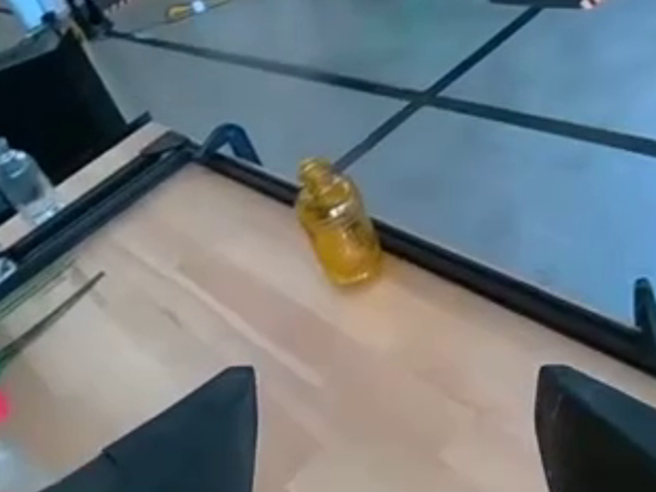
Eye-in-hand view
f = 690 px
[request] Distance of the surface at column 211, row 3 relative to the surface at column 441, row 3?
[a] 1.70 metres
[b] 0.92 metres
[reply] a
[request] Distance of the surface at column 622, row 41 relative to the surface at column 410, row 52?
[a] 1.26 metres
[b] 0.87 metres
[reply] b
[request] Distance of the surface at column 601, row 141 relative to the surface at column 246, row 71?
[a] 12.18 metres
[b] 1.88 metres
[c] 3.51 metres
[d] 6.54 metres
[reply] b
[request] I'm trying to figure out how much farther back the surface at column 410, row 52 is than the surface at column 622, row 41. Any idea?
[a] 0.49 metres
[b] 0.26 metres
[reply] a
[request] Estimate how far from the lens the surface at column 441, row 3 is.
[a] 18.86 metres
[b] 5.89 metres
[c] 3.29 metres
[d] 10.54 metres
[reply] c
